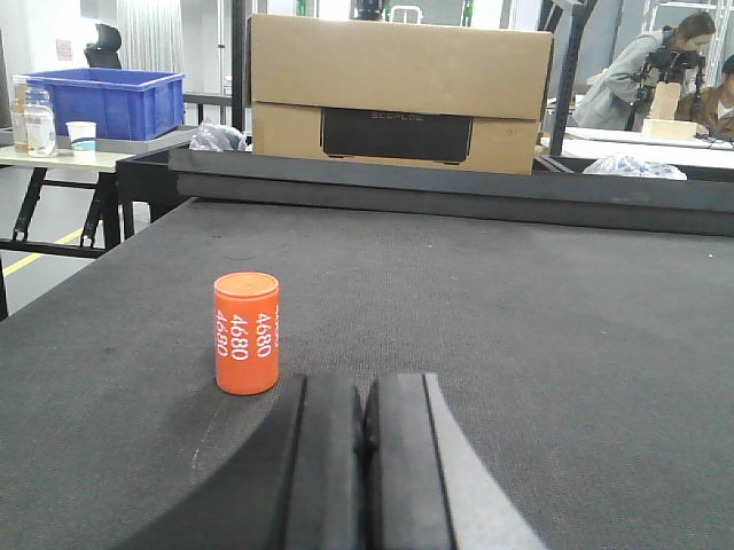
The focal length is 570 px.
(1) How much does the orange cylinder at pixel x=247, y=334 measure along its longest side?
(A) 1.0 centimeters (B) 9.0 centimeters (C) 4.3 centimeters (D) 2.1 centimeters
Solution: B
(2) Which is the more faraway one, the large cardboard box at pixel x=397, y=91 or the blue crate at pixel x=109, y=100?
(A) the large cardboard box (B) the blue crate
Solution: B
(3) Tell me the distance between the camera and the orange cylinder at pixel x=247, y=334.
(A) 265.3 centimeters (B) 75.3 centimeters (C) 141.4 centimeters (D) 40.2 centimeters
Solution: D
(4) What's the minimum gripper opening that fits around the orange cylinder at pixel x=247, y=334?
(A) 4.4 centimeters (B) 8.3 centimeters
Solution: A
(5) What is the direct line distance between the orange cylinder at pixel x=247, y=334 and the blue crate at pixel x=109, y=100?
(A) 81.4 centimeters (B) 134.1 centimeters
Solution: B
